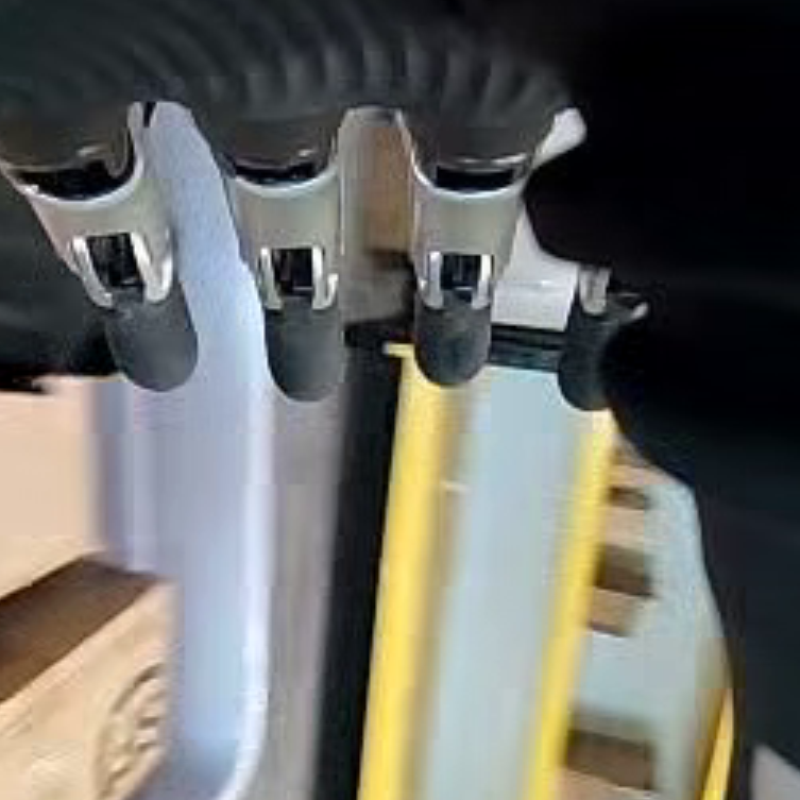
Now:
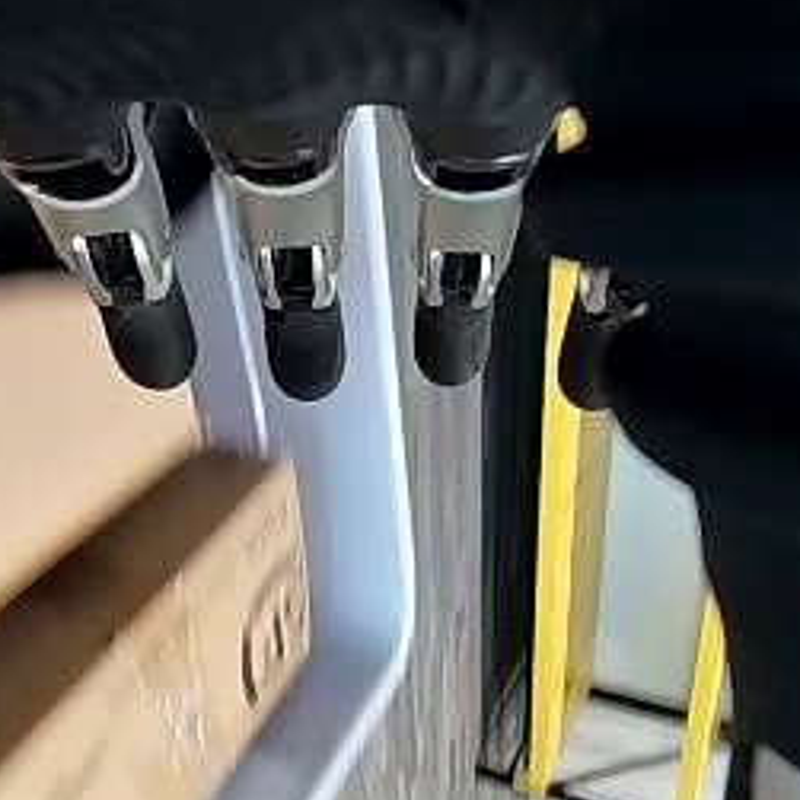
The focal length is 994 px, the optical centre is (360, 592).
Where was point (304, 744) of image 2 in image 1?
out of view
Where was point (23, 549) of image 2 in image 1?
out of view
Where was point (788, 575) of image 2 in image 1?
on the gripper
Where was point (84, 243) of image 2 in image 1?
on the gripper
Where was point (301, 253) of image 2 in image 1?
on the gripper
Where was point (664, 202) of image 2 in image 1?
on the gripper
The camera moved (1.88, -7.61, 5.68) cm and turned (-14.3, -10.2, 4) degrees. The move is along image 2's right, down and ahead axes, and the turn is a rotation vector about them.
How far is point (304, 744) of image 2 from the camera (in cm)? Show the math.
Same point in image 1: out of view, so can't triangulate
Depth ≈ 51.2 cm
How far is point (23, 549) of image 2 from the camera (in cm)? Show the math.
Same point in image 1: out of view, so can't triangulate
Depth ≈ 38.7 cm
